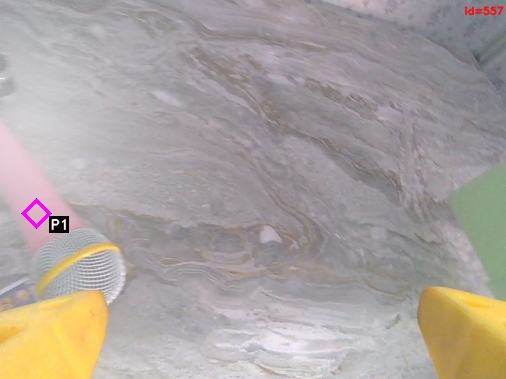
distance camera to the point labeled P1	20.5 cm
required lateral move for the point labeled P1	left
